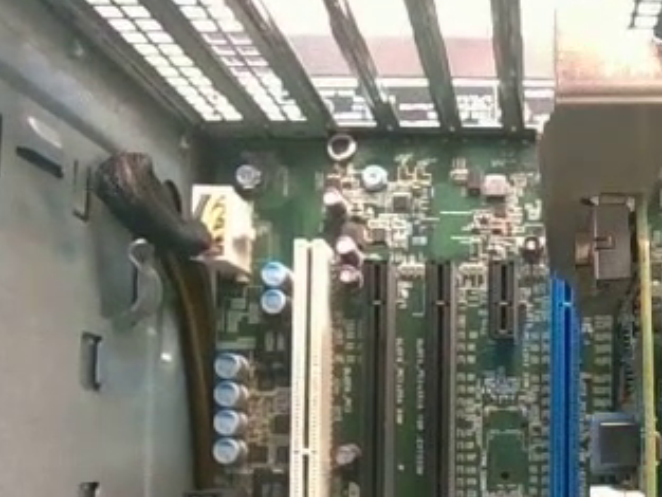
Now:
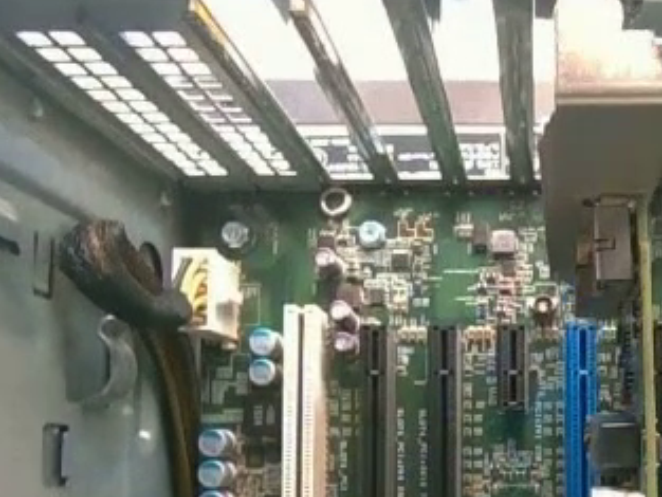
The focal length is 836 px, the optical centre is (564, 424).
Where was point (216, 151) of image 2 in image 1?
[233, 95]
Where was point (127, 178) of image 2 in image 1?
[152, 119]
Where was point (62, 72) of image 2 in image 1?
[101, 15]
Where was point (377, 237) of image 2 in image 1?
[379, 180]
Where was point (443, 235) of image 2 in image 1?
[440, 179]
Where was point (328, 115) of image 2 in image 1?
[338, 64]
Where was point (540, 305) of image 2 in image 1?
[528, 244]
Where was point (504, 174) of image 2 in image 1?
[496, 123]
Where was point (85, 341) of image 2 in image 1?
[116, 264]
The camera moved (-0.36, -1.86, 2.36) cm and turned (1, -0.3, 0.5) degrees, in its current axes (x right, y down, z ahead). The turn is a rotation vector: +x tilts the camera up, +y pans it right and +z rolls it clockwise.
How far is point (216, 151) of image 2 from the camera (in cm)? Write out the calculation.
In image 1: (233, 95)
Lens distortion: small
Without the rotation = (233, 95) rotated by (-1, 0.3, -0.5) degrees = (237, 115)
Disparity in y = 115 - 151 = -36 px
Pixels from centre = 115 - 424 = -309 px
Depth = (focal length * move down - pixels from centre * move ahead) / disparity = (836 * (-1.86) - (-309) * 2.36) / (-36) = (-1554.96 - (-729.24)) / (-36) = -825.72 / (-36) = 22.9 cm
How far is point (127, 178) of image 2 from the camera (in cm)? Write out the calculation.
In image 1: (152, 119)
Lens distortion: small
Without the rotation = (152, 119) rotated by (-1, 0.3, -0.5) degrees = (157, 140)
Disparity in y = 140 - 178 = -38 px
Pixels from centre = 140 - 424 = -284 px
Depth = (focal length * move down - pixels from centre * move ahead) / disparity = (836 * (-1.86) - (-284) * 2.36) / (-38) = (-1554.96 - (-670.24)) / (-38) = -884.72 / (-38) = 23.3 cm
